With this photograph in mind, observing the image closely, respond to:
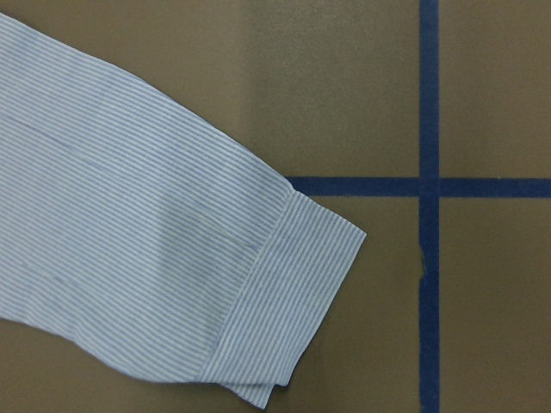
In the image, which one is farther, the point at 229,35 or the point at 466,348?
the point at 229,35

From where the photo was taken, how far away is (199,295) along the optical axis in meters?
0.21

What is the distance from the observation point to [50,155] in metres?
0.22

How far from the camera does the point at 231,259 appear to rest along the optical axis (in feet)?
0.69

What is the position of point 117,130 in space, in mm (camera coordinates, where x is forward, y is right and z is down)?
(219, -88, -41)

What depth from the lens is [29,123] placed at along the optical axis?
22.4cm

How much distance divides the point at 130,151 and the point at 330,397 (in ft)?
0.55

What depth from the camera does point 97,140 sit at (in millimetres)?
220

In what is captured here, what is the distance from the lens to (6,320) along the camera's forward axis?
8.57 inches

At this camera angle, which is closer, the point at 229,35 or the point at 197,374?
the point at 197,374

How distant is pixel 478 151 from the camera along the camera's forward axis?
0.20m

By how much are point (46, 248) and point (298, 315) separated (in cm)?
14.1

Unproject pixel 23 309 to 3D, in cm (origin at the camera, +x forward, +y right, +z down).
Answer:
(21.5, -13.7, 5.7)

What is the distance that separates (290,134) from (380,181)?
5.3cm

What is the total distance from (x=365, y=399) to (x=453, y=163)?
127 millimetres

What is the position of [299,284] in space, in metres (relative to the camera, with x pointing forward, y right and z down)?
(0.204, 0.012, 0.041)

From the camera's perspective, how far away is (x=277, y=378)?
0.20 m

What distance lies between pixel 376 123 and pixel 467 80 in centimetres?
5.2

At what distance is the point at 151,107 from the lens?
0.719ft

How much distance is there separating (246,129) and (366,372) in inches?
5.50
